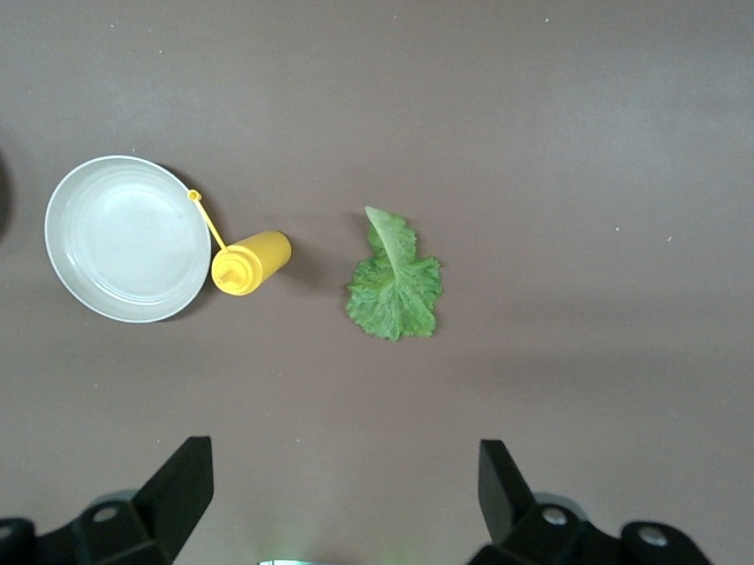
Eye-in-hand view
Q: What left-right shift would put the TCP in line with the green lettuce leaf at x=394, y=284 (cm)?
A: 3.1 centimeters right.
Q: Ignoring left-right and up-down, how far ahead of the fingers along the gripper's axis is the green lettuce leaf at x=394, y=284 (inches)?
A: 15.0 inches.
